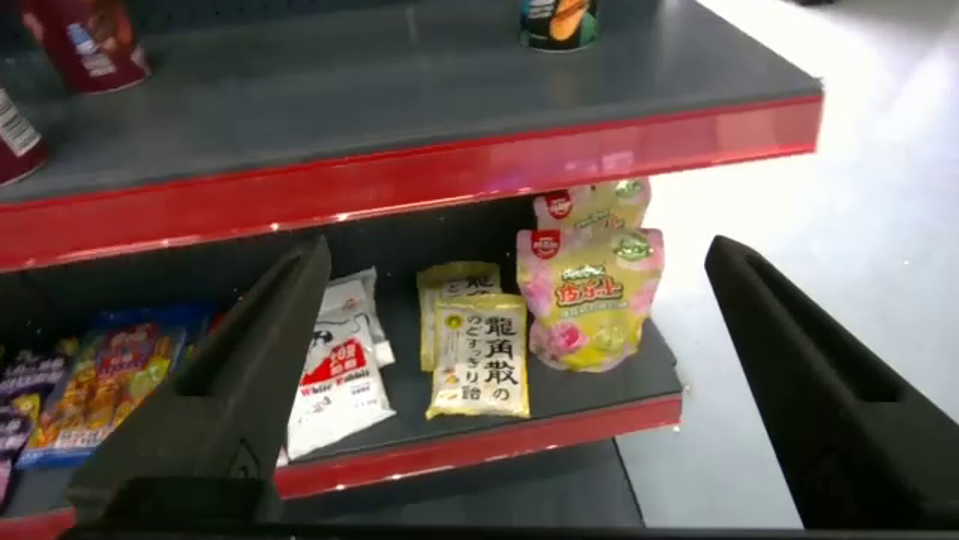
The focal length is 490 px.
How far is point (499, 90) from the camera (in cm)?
36.2
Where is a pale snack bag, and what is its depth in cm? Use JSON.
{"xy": [481, 387], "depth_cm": 64.7}
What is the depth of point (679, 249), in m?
1.544
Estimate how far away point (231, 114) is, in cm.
36.6
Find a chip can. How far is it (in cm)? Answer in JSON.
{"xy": [564, 35], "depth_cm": 39.6}
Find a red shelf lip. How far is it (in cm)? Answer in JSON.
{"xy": [218, 207], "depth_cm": 31.2}
